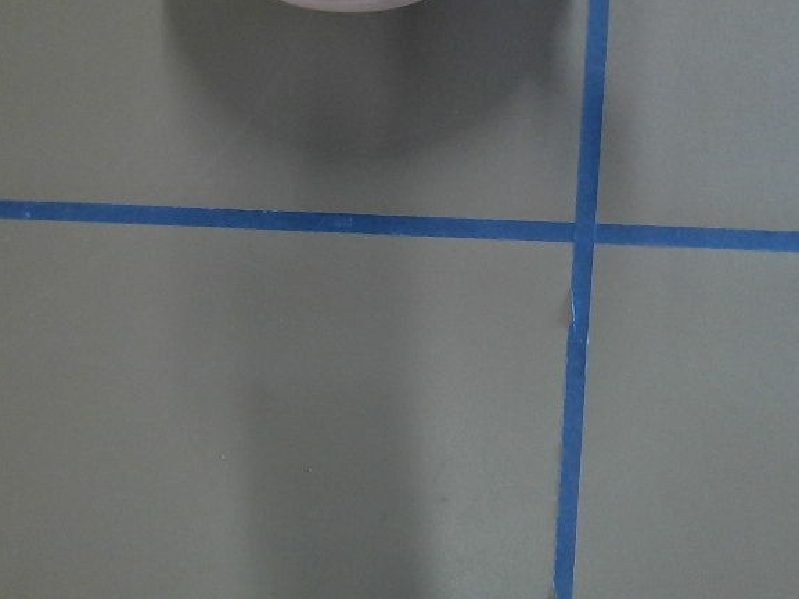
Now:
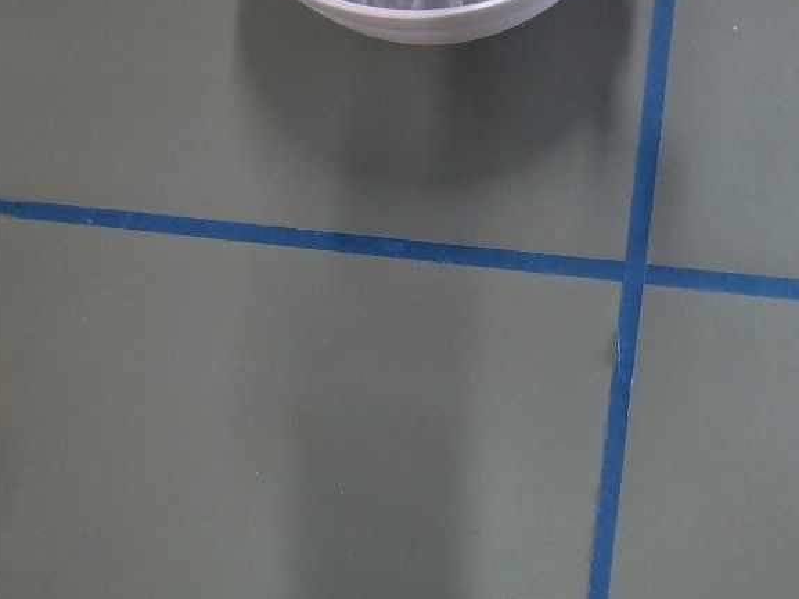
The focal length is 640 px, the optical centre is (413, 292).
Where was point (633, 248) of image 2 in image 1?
[582, 208]
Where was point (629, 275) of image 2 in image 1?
[579, 236]
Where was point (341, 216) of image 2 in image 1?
[288, 194]
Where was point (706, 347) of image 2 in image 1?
[658, 302]
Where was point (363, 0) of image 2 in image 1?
out of view
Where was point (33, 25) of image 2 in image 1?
out of view
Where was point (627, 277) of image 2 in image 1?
[578, 237]
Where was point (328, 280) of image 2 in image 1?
[280, 259]
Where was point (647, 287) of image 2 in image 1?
[598, 246]
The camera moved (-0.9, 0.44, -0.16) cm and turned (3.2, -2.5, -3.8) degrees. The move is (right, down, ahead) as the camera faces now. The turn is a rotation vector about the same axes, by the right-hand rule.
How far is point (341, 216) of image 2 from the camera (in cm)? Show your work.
In image 1: (288, 194)
Lens distortion: small
Without the rotation = (288, 194) rotated by (-3.2, 2.5, 3.8) degrees = (323, 224)
Shift in x = 323 - 341 = -18 px
Pixels from centre = 323 - 413 = -90 px
Depth = (focal length * move right - pixels from centre * move ahead) / shift = (640 * (-0.9) - (-90) * (-0.16)) / (-18) = (-576 - 14.4) / (-18) = -590.4 / (-18) = 32.8 cm
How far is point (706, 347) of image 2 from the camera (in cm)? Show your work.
In image 1: (658, 302)
Lens distortion: small
Without the rotation = (658, 302) rotated by (-3.2, 2.5, 3.8) degrees = (689, 356)
Shift in x = 689 - 706 = -17 px
Pixels from centre = 689 - 413 = 276 px
Depth = (focal length * move right - pixels from centre * move ahead) / shift = (640 * (-0.9) - 276 * (-0.16)) / (-17) = (-576 - (-44.16)) / (-17) = -531.84 / (-17) = 31.3 cm
